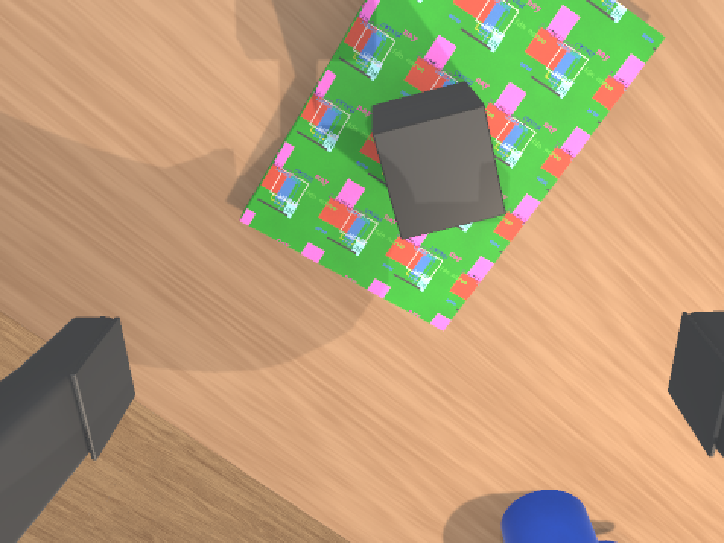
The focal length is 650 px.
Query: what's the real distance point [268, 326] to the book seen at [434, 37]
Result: Roughly 9.6 in.
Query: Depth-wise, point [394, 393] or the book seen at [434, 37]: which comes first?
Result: The book seen at [434, 37].
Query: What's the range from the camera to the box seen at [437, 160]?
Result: Roughly 13.5 in.
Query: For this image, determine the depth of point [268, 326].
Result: Roughly 19.6 in.
